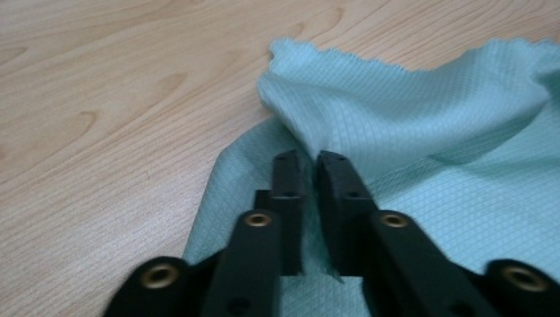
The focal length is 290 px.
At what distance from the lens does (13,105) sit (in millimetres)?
147

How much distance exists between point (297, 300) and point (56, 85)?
16.5 cm

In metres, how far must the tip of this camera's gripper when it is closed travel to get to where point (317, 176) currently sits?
0.012

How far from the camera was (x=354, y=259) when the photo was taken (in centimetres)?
7.7

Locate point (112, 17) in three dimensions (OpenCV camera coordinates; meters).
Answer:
(-0.105, -0.089, 0.179)

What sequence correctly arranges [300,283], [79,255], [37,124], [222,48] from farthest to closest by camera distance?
[222,48]
[37,124]
[79,255]
[300,283]

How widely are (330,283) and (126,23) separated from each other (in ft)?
0.620

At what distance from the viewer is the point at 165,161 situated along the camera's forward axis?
139 mm

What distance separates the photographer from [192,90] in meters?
0.159

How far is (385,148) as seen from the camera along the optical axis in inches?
4.44

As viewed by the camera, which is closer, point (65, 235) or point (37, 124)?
point (65, 235)

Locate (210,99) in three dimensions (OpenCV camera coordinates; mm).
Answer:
(-38, -32, 157)

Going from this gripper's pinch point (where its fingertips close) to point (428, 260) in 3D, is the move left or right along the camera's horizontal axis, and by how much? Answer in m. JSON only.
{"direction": "right", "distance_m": 0.020}

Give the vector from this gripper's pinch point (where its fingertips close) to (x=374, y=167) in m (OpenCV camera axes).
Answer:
(0.029, -0.004, 0.004)

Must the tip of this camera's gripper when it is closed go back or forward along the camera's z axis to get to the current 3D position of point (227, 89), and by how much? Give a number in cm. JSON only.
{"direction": "forward", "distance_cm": 4.7}

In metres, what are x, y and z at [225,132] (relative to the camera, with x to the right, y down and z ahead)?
(-0.028, -0.013, 0.148)

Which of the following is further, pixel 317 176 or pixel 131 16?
pixel 131 16

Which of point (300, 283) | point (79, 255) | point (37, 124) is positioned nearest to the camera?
point (300, 283)

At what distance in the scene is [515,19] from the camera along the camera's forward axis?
207 mm

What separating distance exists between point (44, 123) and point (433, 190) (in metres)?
0.189

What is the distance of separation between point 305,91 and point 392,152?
0.147ft

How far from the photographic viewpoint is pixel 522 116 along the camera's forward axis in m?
0.144

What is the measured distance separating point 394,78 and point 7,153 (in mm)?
203

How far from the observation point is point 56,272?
0.375 ft

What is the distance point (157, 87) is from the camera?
0.518 ft

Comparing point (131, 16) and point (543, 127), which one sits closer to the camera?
point (543, 127)

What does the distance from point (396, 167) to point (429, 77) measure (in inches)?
2.78
